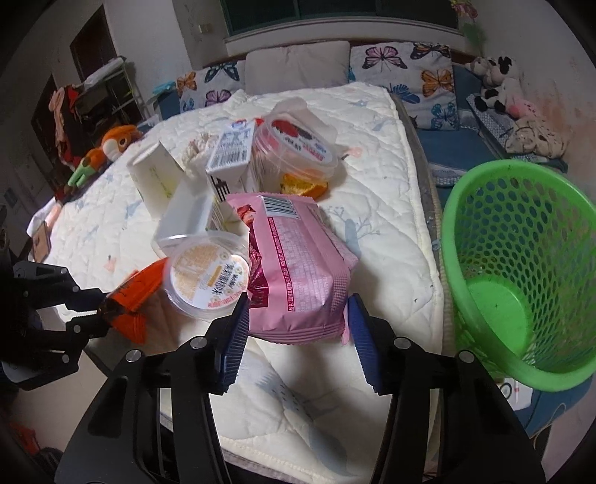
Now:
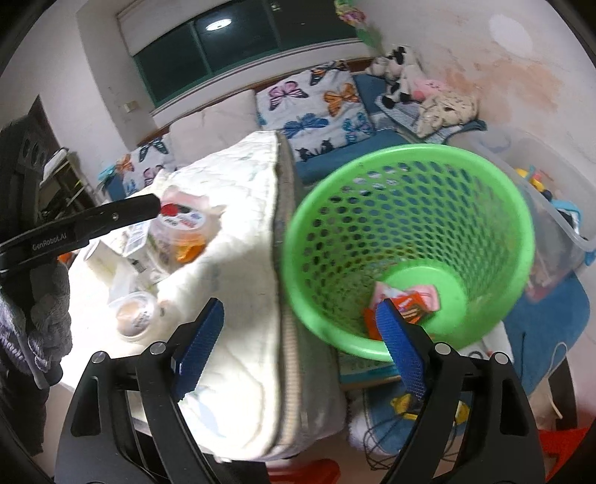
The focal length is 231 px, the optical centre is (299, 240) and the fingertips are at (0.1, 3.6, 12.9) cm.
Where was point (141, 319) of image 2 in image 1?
[223, 280]
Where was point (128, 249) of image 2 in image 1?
[215, 162]
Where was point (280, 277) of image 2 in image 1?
[441, 267]
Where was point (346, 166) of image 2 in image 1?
[497, 163]
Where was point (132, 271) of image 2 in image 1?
[210, 197]
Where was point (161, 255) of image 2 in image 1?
[261, 185]
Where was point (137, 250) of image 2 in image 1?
[233, 167]
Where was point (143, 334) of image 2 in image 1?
[227, 307]
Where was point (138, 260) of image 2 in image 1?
[227, 182]
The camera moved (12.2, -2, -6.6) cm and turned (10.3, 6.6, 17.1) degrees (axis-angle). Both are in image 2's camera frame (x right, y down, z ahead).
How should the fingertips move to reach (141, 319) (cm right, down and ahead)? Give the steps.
Match in image 1: (223, 280)
Lens distortion: too large to triangulate
Depth by eye ≈ 19.8 cm
Right of the camera ≈ -17.4 cm
Down from the camera ≈ 8.7 cm
Offset = (right, down, depth) − fingertips = (-17.4, 8.7, 19.8) − (0.1, 3.6, 12.9) = (-17.5, 5.1, 6.9) cm
Between the fingers? no
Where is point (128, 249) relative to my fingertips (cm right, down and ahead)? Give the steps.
Match in image 1: (215, 162)
Lens distortion: too large to triangulate
Depth by eye ≈ 24.4 cm
Right of the camera ≈ -22.8 cm
Down from the camera ≈ 1.2 cm
Offset = (right, down, depth) − fingertips = (-22.8, 1.2, 24.4) − (0.1, 3.6, 12.9) = (-22.9, -2.4, 11.5) cm
Between the fingers? no
